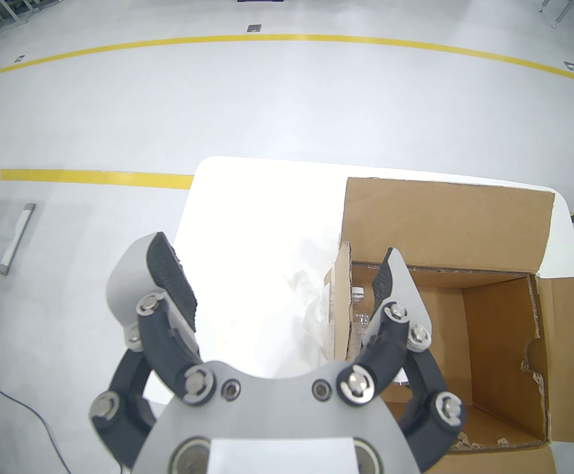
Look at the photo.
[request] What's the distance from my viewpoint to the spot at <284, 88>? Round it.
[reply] 1.5 m
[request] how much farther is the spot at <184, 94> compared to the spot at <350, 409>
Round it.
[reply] 1.5 m
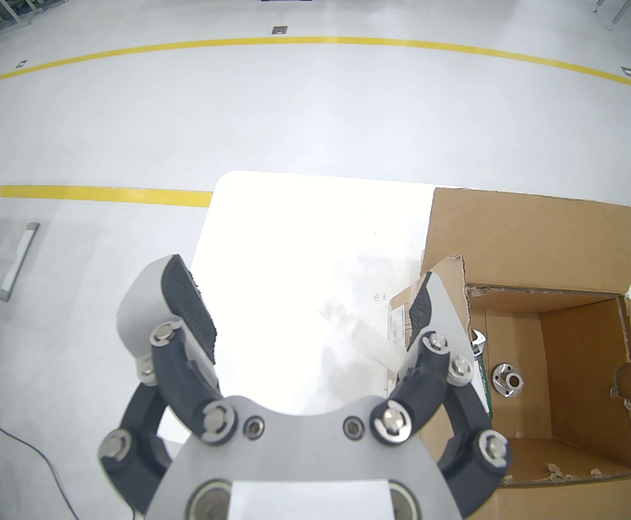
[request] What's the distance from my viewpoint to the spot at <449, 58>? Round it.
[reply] 1.5 m
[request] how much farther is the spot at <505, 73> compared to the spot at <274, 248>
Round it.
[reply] 0.9 m
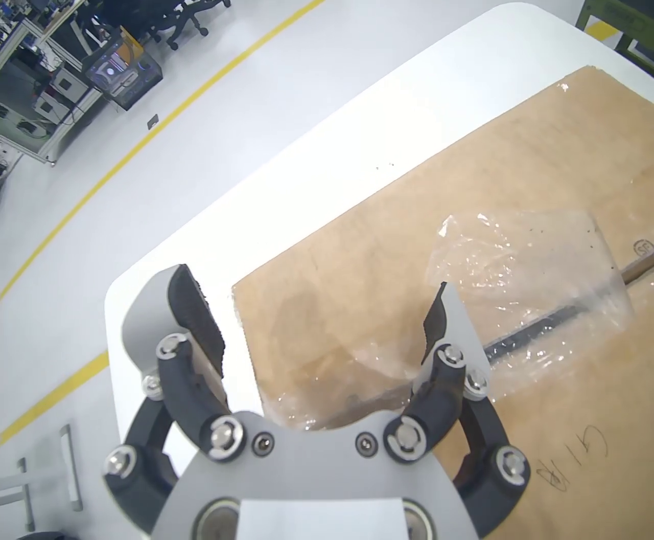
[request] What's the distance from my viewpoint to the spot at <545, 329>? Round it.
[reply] 0.1 m
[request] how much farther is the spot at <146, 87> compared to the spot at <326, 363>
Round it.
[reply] 1.8 m
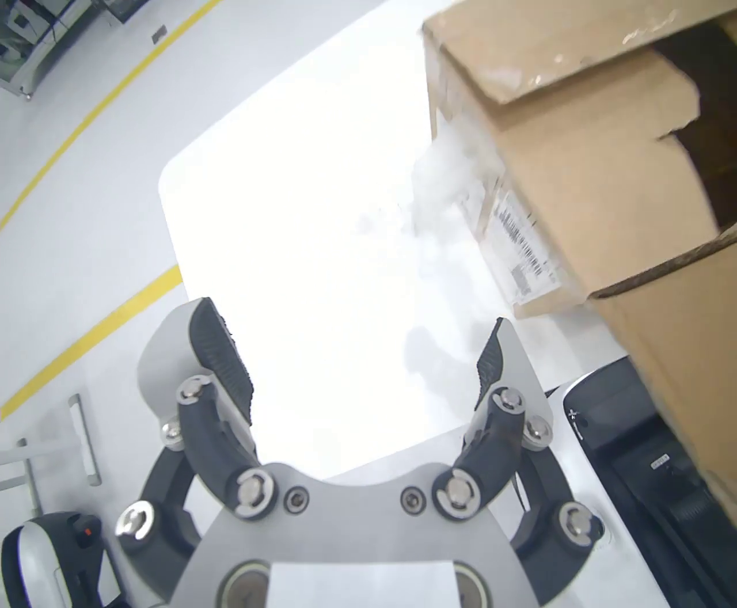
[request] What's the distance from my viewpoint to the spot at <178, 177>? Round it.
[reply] 0.5 m
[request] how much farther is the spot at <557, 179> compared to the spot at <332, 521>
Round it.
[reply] 0.1 m
